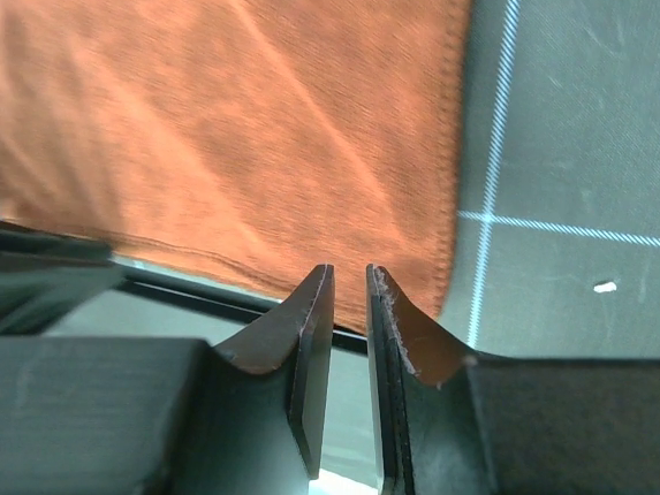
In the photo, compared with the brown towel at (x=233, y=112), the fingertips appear lower.
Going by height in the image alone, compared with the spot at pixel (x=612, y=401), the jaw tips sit higher.
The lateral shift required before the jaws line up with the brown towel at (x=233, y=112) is 5.5 cm left.
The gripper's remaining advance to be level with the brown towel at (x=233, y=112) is 9.2 cm.
